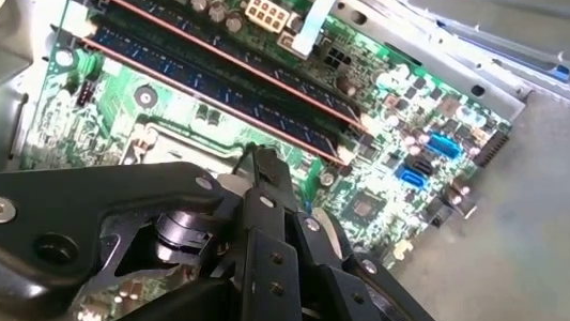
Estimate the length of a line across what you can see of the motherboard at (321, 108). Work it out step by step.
Actual size ≈ 24.8 cm
Edge pixels: (56, 37), (493, 155)
Apparent size = √((493 - 56)² + (155 - 37)²) = 453 px
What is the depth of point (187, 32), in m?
0.181
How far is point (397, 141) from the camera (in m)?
0.246
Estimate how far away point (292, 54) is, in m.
0.215
